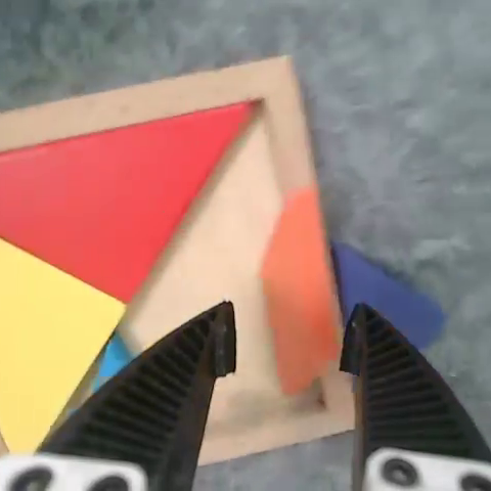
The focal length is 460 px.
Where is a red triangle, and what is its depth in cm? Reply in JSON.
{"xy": [95, 204], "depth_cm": 13.8}
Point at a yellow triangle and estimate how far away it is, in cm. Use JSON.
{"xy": [32, 326], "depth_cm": 14.6}
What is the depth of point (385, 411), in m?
0.089
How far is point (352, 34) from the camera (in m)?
0.139
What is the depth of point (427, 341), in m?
0.163
